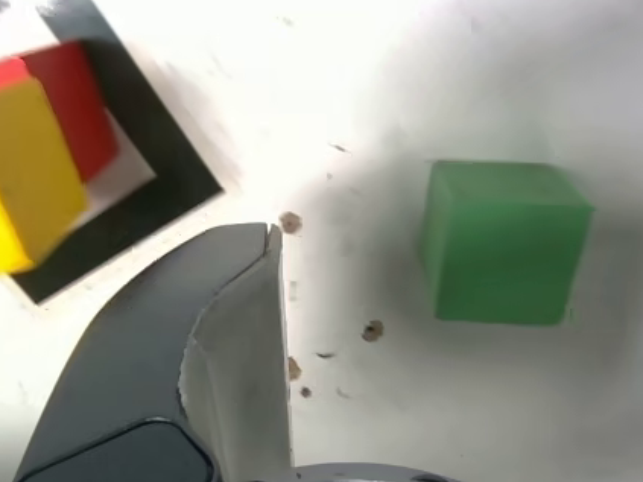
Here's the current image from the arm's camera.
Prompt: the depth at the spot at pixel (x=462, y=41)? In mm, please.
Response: 192 millimeters

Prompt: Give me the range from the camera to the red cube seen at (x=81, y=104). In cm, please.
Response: 18.4 centimeters

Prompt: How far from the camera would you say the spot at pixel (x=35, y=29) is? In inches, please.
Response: 7.6 inches

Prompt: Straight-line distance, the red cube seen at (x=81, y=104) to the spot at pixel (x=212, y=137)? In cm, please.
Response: 4.4 centimeters

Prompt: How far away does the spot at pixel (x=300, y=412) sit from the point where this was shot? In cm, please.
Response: 25.5 centimeters

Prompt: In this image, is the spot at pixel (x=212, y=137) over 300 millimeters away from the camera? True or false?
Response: False

